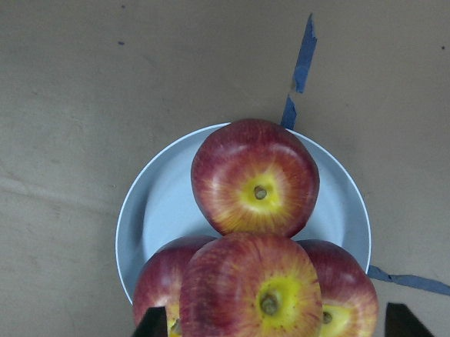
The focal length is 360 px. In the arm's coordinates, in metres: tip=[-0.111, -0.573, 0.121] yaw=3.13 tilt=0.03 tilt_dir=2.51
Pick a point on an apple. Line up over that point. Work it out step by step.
Apple: pixel (255, 177)
Going straight down, the gripper lands at: (274, 315)
Error right in the picture ~ -0.006 m
Error up in the picture ~ 0.059 m
Picture right, in the arm's axes = (cos(yaw), sin(yaw)) = (cos(3.13), sin(3.13)) = (-1.000, 0.012)
Picture up, in the arm's axes = (-sin(yaw), cos(yaw)) = (-0.012, -1.000)
Move = error right * picture right + error up * picture up = -0.006 * (-1.000, 0.012) + 0.059 * (-0.012, -1.000) = (0.005, -0.059) m
Target = tip + move = (-0.111, -0.573) + (0.005, -0.059) = (-0.106, -0.632) m
Distance to move = sqrt(0.005**2 + (-0.059)**2) = 0.059 m
Lined up before the move (within 0.02 m)? 0.059 >= 0.02, so no
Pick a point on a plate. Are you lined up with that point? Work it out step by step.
Plate: pixel (159, 211)
Going straight down, the gripper lands at: (274, 315)
Error right in the picture ~ -0.074 m
Error up in the picture ~ 0.029 m
Picture right, in the arm's axes = (cos(yaw), sin(yaw)) = (cos(3.13), sin(3.13)) = (-1.000, 0.012)
Picture up, in the arm's axes = (-sin(yaw), cos(yaw)) = (-0.012, -1.000)
Move = error right * picture right + error up * picture up = -0.074 * (-1.000, 0.012) + 0.029 * (-0.012, -1.000) = (0.074, -0.030) m
Target = tip + move = (-0.111, -0.573) + (0.074, -0.030) = (-0.037, -0.603) m
Distance to move = sqrt(0.074**2 + (-0.030)**2) = 0.080 m
Lined up (within 0.02 m)? 0.080 >= 0.02, so no
